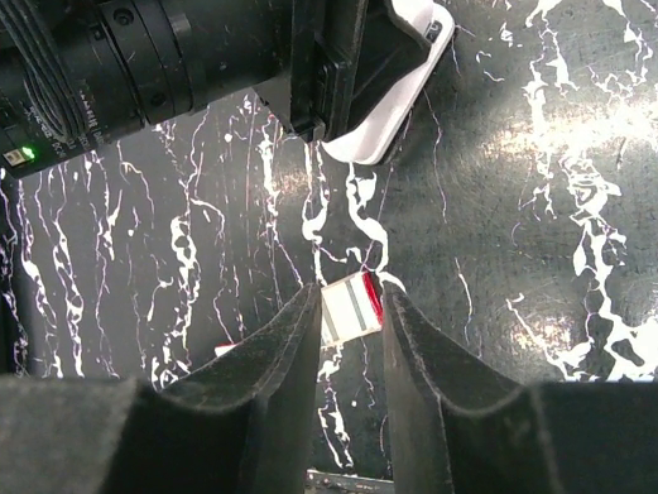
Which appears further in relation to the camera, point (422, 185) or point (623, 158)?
point (422, 185)

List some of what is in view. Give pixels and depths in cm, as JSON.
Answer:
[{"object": "strip", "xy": [358, 310], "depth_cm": 33.7}, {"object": "stapler", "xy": [395, 111], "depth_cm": 29.2}]

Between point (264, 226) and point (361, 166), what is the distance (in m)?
0.09

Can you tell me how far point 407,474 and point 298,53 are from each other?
0.15 meters

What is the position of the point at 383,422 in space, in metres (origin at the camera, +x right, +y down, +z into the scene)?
(0.037, 0.119, 0.339)

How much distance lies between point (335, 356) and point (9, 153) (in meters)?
0.24

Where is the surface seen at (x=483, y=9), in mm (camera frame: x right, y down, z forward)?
(91, -140, 282)

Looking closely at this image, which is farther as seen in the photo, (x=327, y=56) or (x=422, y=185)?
(x=422, y=185)

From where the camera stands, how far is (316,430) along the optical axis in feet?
1.20

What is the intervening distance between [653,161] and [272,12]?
0.676 ft

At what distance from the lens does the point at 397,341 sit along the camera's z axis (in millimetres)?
101

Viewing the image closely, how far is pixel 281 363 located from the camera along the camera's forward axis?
0.09 meters

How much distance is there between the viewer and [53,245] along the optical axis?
1.658 feet

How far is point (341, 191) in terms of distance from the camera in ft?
1.11

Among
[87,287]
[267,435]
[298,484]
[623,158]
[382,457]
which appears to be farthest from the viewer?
[87,287]

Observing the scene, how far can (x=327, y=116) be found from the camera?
219 mm

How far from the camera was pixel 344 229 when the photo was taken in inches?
13.43

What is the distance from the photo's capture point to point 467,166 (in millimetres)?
295
